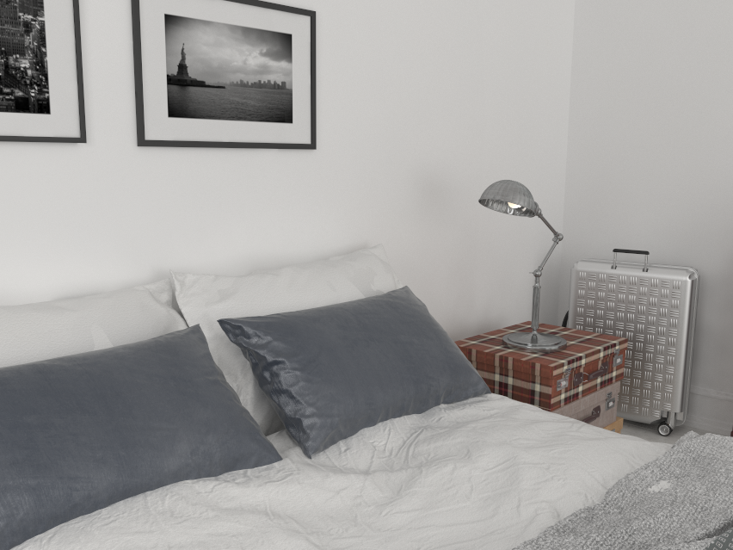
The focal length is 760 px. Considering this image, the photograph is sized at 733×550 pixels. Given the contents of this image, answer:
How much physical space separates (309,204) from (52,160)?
97 cm

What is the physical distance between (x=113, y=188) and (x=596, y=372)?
2003mm

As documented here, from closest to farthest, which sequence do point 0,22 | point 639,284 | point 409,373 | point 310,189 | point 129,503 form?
1. point 129,503
2. point 0,22
3. point 409,373
4. point 310,189
5. point 639,284

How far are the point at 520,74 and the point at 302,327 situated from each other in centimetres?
213

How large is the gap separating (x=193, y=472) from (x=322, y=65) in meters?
1.64

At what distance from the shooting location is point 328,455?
2.04 m

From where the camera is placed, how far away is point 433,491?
1.85 m

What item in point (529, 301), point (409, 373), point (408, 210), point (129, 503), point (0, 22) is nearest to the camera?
point (129, 503)

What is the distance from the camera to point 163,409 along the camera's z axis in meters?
1.78

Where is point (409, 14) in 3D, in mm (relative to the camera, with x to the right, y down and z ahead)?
(174, -1063, 3132)

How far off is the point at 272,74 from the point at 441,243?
1183mm

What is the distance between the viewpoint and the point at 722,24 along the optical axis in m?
3.56

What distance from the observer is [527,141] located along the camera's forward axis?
3.88 metres

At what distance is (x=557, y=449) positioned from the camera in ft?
6.61

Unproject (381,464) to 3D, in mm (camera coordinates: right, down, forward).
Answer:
(40, 507, 2031)

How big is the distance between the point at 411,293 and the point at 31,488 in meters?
1.51

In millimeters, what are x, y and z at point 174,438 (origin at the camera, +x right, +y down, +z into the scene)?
(-439, 374, 1744)

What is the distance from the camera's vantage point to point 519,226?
392cm

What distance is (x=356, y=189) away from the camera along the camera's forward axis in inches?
119

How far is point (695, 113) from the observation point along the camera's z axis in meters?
3.68

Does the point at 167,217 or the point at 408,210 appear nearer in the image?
the point at 167,217

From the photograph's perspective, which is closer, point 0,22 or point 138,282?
point 0,22
